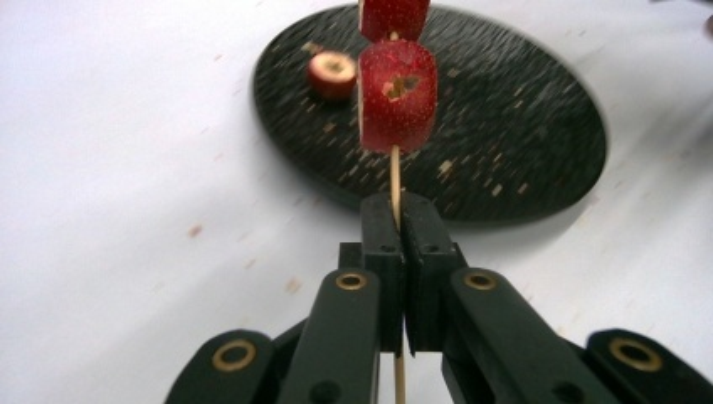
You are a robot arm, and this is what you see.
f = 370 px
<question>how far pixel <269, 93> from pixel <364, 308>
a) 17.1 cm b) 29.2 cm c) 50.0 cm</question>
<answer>a</answer>
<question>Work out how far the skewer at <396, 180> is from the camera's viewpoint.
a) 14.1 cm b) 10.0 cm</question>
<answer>b</answer>
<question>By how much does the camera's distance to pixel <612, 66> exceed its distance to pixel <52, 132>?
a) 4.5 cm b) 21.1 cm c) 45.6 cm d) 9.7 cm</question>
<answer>d</answer>
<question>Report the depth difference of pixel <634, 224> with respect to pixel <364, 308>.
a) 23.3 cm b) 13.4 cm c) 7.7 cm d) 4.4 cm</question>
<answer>b</answer>
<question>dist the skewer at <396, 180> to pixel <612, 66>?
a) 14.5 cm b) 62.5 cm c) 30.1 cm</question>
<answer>c</answer>
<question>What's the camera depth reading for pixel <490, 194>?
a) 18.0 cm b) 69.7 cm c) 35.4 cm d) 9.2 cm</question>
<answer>a</answer>
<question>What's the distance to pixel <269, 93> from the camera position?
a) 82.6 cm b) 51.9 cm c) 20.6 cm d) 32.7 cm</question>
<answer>c</answer>
